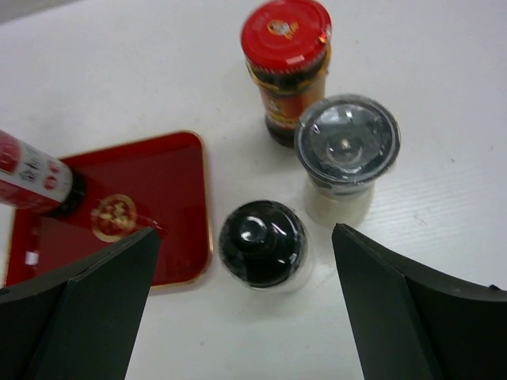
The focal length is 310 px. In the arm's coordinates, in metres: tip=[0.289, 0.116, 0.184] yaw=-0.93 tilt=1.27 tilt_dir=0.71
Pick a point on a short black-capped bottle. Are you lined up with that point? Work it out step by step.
Short black-capped bottle: at (263, 243)
Going straight down, the gripper lands at: (261, 248)
Gap right in the picture ≈ 0.001 m
Gap up in the picture ≈ 0.003 m
Picture right, in the arm's axes = (cos(yaw), sin(yaw)) = (cos(-0.93), sin(-0.93)) = (0.598, -0.802)
Picture up, in the arm's axes = (-sin(yaw), cos(yaw)) = (0.802, 0.598)
Move = gap right × picture right + gap up × picture up = 0.001 × (0.598, -0.802) + 0.003 × (0.802, 0.598) = (0.003, 0.001) m
New position = tip + move = (0.289, 0.116) + (0.003, 0.001) = (0.292, 0.117) m
Length of the move = √(0.003² + 0.001²) = 0.003 m
Lined up (within 0.02 m)? 0.003 < 0.02, so yes
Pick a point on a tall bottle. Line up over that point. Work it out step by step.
Tall bottle: at (37, 184)
Going straight down, the gripper lands at: (261, 248)
Gap right in the picture ≈ -0.233 m
Gap up in the picture ≈ 0.087 m
Picture right, in the arm's axes = (cos(yaw), sin(yaw)) = (cos(-0.93), sin(-0.93)) = (0.598, -0.802)
Picture up, in the arm's axes = (-sin(yaw), cos(yaw)) = (0.802, 0.598)
Move = gap right × picture right + gap up × picture up = -0.233 × (0.598, -0.802) + 0.087 × (0.802, 0.598) = (-0.070, 0.239) m
New position = tip + move = (0.289, 0.116) + (-0.070, 0.239) = (0.219, 0.355) m
Length of the move = √((-0.070)² + 0.239²) = 0.249 m
Lined up before the move (within 0.02 m)? 0.249 ≥ 0.02, so no
